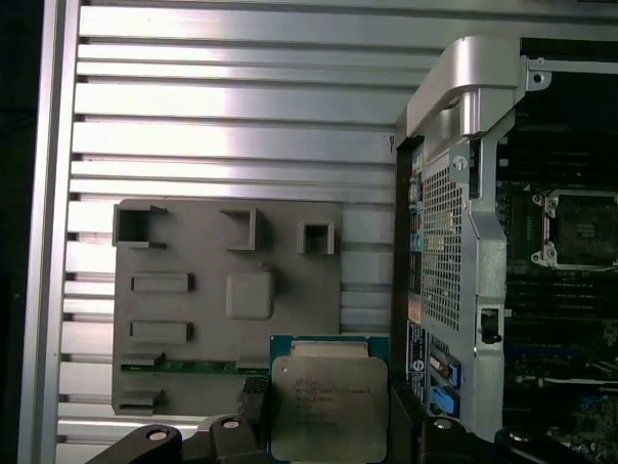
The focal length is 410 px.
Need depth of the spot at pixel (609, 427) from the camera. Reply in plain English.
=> From where the picture was taken, the spot at pixel (609, 427) is about 377 millimeters away.
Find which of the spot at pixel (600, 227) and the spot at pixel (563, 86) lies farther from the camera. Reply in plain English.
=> In terms of distance to the camera, between the spot at pixel (600, 227) and the spot at pixel (563, 86) the larger belongs to the spot at pixel (600, 227).
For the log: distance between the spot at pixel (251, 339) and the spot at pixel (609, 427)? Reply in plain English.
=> Straight-line distance, the spot at pixel (251, 339) to the spot at pixel (609, 427): 345 millimeters.
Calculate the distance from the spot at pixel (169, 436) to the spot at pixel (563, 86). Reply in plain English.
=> A straight line from the spot at pixel (169, 436) to the spot at pixel (563, 86) would be 296 millimeters long.
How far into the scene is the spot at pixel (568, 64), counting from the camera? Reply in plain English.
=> As far as I can tell, the spot at pixel (568, 64) is 236 millimeters from the camera.
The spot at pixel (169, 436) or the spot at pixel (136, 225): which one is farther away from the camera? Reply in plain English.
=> In terms of distance to the camera, between the spot at pixel (169, 436) and the spot at pixel (136, 225) the larger belongs to the spot at pixel (136, 225).
